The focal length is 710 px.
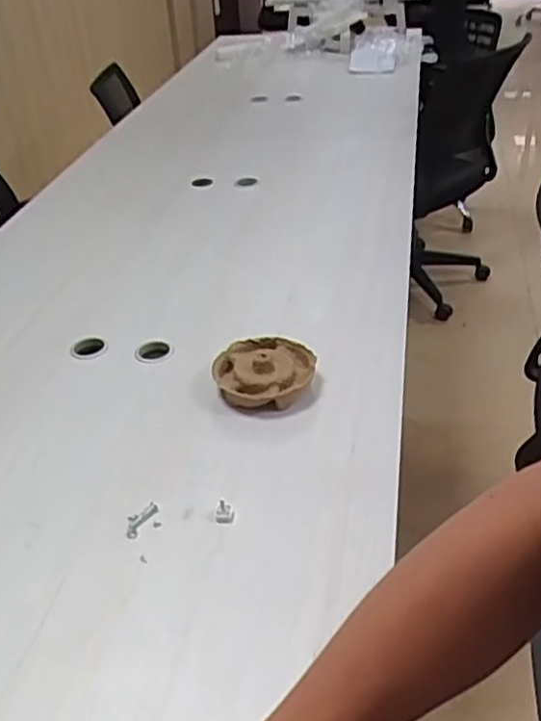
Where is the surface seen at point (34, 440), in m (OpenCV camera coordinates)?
(-0.359, 0.121, 1.067)

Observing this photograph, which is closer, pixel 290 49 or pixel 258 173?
pixel 258 173

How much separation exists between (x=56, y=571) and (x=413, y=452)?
4.775ft

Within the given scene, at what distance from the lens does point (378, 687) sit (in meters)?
0.400

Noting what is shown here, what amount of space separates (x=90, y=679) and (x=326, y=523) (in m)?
0.335

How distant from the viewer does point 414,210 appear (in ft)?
7.716

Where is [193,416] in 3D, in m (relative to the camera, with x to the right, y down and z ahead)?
(-0.117, 0.085, 1.073)

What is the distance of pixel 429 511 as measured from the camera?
203.1 cm

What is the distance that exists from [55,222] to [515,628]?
1.655m

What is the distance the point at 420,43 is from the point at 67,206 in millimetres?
1326

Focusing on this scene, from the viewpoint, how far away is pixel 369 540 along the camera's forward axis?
892 mm

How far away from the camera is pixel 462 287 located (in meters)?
2.549

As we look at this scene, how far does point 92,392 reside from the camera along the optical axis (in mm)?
1140

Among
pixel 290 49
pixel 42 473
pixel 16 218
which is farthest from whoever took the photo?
pixel 290 49

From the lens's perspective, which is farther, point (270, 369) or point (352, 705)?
point (270, 369)

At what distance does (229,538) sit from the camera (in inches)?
35.02

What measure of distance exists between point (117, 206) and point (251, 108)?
0.534m

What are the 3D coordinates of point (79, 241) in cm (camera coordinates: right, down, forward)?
(-50.3, -31.3, 185.8)

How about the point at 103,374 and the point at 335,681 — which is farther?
the point at 103,374

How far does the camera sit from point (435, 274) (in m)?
2.550

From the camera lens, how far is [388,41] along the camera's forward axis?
2.384 meters

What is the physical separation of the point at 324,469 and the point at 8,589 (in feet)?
1.404

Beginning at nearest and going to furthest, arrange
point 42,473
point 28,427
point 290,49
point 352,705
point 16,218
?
1. point 352,705
2. point 42,473
3. point 28,427
4. point 16,218
5. point 290,49
